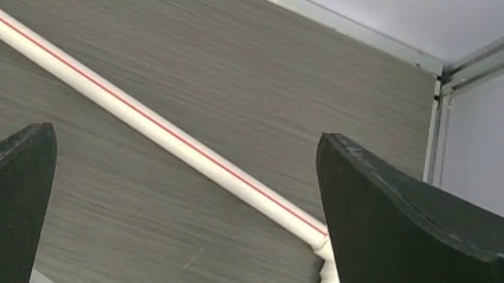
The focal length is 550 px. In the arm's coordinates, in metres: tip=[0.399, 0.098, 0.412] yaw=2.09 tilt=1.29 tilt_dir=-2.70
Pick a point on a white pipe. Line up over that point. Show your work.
White pipe: pixel (243, 182)
Where the gripper would land: (73, 259)
Gap right in the picture: about 0.161 m
Gap up in the picture: about 0.078 m
Picture right, in the arm's axes = (cos(yaw), sin(yaw)) = (cos(2.09), sin(2.09)) = (-0.496, 0.868)
Picture up, in the arm's axes = (-sin(yaw), cos(yaw)) = (-0.868, -0.496)
Move = gap right * picture right + gap up * picture up = 0.161 * (-0.496, 0.868) + 0.078 * (-0.868, -0.496) = (-0.148, 0.101) m
New position = tip + move = (0.399, 0.098) + (-0.148, 0.101) = (0.251, 0.199) m
Distance to move = sqrt((-0.148)^2 + 0.101^2) = 0.179 m
Already lined up (within 0.02 m)? 0.179 >= 0.02, so no
